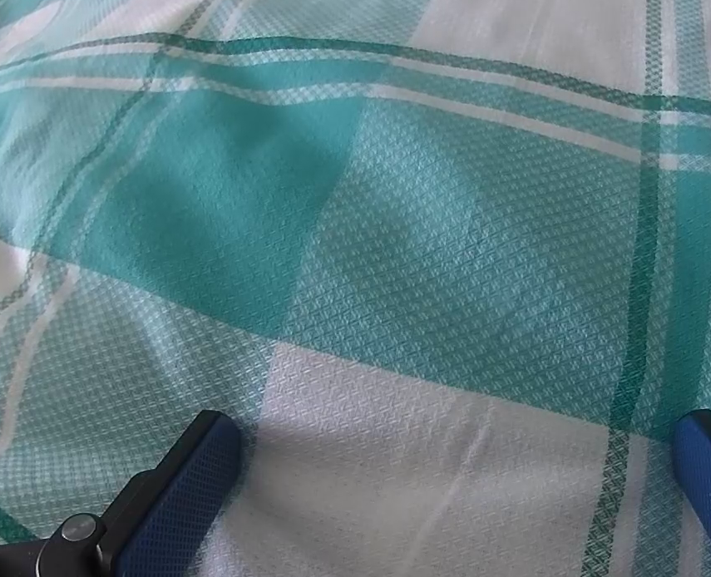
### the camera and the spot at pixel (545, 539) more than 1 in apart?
yes

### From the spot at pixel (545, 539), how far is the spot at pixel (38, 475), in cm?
10.9 cm or so.

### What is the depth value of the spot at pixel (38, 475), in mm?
Maybe 99 mm.

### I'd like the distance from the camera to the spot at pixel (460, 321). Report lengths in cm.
It's 9.6 cm away.

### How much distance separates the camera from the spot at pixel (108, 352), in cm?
10.9 cm or so.

